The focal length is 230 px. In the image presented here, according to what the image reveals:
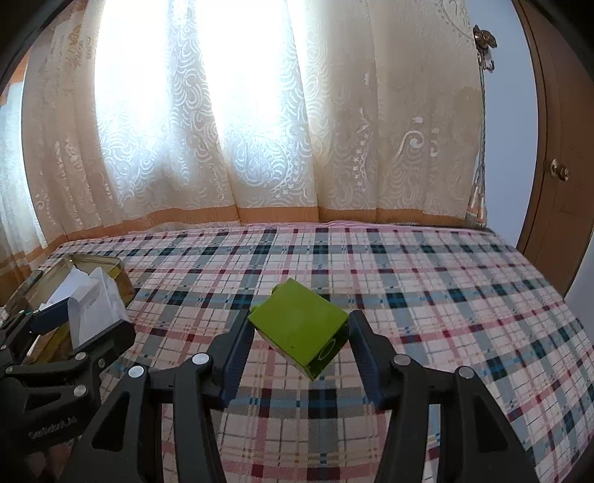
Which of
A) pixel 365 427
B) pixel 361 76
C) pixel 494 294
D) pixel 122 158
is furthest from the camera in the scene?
pixel 122 158

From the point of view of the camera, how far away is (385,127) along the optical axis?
11.66 inches

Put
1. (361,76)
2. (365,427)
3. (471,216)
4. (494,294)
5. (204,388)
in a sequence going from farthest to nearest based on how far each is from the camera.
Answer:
(471,216) > (361,76) > (494,294) > (365,427) > (204,388)

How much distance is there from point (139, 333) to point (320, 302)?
0.690 ft

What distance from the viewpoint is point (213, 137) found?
314 mm

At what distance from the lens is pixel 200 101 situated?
0.887ft

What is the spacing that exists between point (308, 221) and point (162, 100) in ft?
1.16

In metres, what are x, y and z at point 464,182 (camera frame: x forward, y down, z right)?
(0.335, -0.141, 0.315)

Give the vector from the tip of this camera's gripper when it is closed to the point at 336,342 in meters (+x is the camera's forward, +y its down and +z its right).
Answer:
(-0.031, 0.003, 0.016)

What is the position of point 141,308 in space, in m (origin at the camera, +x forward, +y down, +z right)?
(0.222, 0.064, -0.191)

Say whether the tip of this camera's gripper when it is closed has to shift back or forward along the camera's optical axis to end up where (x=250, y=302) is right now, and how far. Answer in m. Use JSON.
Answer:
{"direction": "forward", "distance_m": 0.108}

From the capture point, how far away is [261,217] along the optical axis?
0.40 m

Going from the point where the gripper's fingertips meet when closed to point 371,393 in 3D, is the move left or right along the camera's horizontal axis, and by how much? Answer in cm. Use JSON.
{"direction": "right", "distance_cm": 2.5}

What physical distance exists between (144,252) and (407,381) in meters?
0.42

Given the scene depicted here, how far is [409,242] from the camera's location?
0.33 meters

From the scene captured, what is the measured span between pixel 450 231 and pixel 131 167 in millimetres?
632

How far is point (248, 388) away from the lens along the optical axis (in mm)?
151

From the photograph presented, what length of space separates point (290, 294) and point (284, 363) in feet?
0.31

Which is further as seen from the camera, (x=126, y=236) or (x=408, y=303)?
(x=126, y=236)

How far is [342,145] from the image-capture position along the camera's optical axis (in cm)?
32.5

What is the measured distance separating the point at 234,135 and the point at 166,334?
29.9 centimetres

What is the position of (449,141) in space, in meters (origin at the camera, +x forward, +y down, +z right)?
(0.292, -0.196, 0.257)

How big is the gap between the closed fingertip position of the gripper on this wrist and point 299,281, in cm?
13.7

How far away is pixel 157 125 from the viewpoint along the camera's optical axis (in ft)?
1.02

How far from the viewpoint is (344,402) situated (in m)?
0.14

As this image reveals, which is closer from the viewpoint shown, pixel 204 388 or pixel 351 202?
pixel 204 388

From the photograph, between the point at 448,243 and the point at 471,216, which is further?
the point at 471,216
